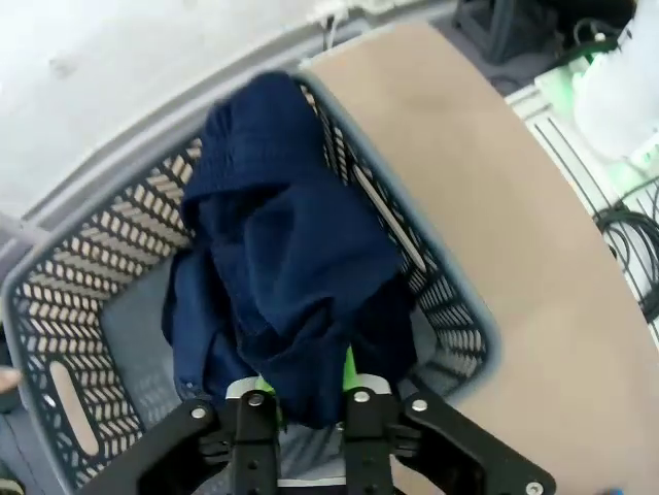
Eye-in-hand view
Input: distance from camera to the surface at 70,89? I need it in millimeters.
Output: Its depth is about 1093 millimetres.
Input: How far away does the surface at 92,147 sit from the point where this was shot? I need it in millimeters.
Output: It's about 1428 millimetres away.
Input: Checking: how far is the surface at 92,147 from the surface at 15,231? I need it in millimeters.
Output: That's roughly 1032 millimetres.
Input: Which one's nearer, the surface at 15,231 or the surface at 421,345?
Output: Closer: the surface at 421,345
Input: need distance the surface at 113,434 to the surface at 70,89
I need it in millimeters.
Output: About 1389 millimetres, straight-line.
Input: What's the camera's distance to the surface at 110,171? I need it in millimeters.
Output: Somewhere near 1507 millimetres.
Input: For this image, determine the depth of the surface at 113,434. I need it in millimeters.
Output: Somewhere near 264 millimetres.
